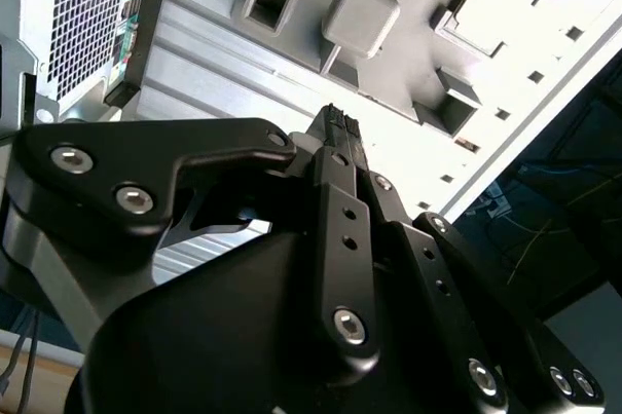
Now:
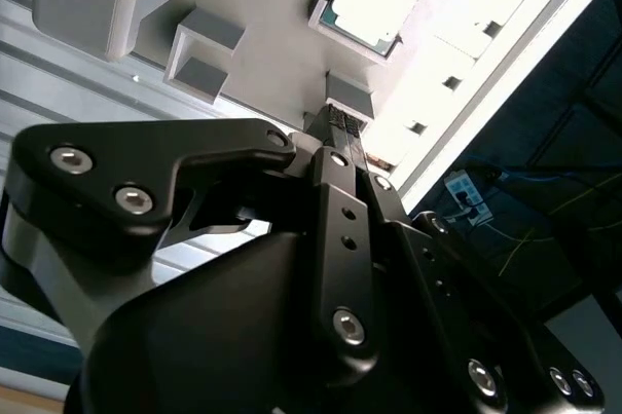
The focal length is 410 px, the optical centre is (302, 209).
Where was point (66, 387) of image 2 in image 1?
hidden
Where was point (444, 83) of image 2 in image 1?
[529, 77]
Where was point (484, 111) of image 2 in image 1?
[560, 100]
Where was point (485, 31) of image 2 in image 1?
[567, 35]
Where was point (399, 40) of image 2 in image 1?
[503, 43]
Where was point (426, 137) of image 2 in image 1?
[509, 122]
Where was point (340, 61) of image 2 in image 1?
[452, 59]
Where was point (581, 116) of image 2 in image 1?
[599, 112]
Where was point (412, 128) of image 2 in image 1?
[498, 115]
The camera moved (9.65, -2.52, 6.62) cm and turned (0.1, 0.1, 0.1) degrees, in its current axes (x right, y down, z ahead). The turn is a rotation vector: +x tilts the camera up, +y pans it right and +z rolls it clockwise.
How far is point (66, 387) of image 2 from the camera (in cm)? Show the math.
Same point in image 1: hidden, so can't triangulate
Estimated depth ≈ 94.5 cm
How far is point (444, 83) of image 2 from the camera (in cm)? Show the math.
Same point in image 1: (529, 77)
Lens distortion: small
With the camera's turn undone = (529, 77) rotated by (-0.1, -0.1, -0.1) degrees = (528, 78)
Parallax in x = 528 − 444 = 84 px
Pixels from centre = 528 − 302 = 226 px
Depth = (focal length × move right − pixels from centre × move ahead) / parallax = (410 × 9.65 − 226 × 6.62) / 84 = (3956.5 − 1496.12) / 84 = 2460.38 / 84 = 29.3 cm
